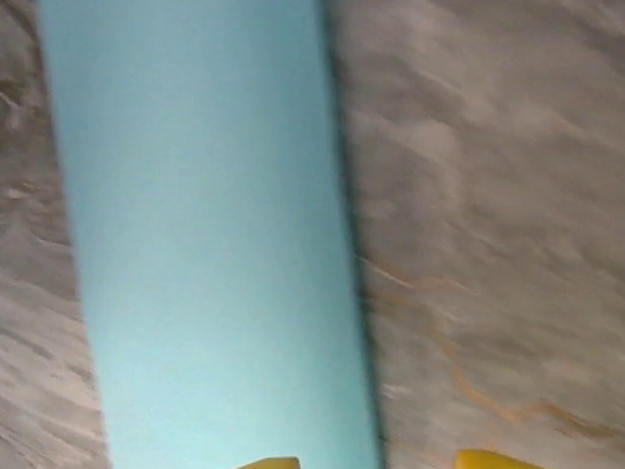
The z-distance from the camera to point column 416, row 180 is 11.5 centimeters.
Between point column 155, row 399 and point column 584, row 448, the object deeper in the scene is point column 155, row 399.
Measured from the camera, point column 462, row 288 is 11.1 centimeters away.
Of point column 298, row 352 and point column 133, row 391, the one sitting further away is point column 133, row 391.
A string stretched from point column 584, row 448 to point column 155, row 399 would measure 11.1 centimeters.
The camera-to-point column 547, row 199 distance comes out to 10.0 centimeters.
